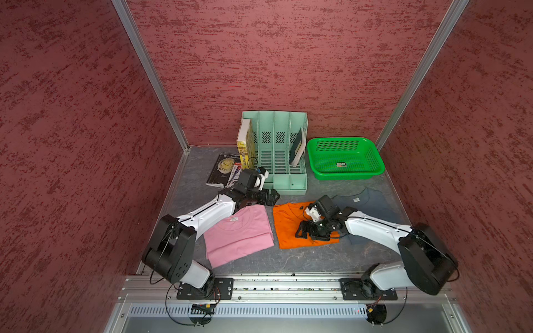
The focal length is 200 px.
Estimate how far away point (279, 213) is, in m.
0.935
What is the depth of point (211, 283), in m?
0.665
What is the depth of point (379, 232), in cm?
52.8
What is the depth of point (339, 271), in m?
0.803
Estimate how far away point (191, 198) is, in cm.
101.0
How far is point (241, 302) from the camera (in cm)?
73.3
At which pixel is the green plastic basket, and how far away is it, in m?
(329, 159), 1.171 m
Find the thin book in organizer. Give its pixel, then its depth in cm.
(298, 149), 103.1 cm
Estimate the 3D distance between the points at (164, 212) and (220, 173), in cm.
33.1
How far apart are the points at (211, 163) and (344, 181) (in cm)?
74.6
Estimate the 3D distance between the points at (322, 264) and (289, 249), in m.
0.143
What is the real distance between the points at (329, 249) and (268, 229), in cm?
27.2
